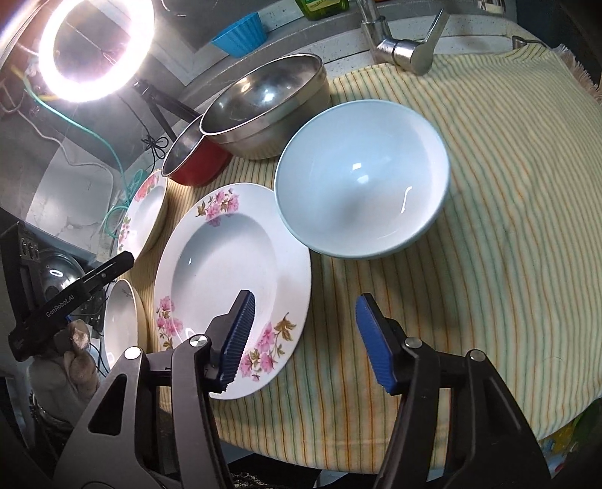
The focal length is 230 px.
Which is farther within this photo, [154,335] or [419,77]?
[154,335]

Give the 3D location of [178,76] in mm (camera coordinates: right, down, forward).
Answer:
(-320, -418, 429)

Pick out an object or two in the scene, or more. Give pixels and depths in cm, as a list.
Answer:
- pale blue ceramic bowl (363, 180): 15.8 cm

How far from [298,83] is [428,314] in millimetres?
255

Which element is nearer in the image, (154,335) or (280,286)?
(280,286)

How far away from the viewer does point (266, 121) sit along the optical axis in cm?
16.7

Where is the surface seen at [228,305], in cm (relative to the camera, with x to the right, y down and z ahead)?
(-6.7, 6.2, 19.9)

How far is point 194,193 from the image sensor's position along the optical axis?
0.976ft

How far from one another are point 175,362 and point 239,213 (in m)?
0.164

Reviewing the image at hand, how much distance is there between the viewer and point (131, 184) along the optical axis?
52.4 cm

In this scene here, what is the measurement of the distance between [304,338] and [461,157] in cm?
19.4

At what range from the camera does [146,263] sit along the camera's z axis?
1.017 feet

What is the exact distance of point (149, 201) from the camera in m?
0.356

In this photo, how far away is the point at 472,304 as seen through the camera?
0.389ft

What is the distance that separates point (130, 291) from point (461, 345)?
41.5 centimetres

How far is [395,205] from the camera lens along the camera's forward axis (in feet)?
0.464

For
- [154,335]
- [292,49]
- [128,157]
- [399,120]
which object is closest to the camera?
[399,120]

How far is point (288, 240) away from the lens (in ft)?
0.557
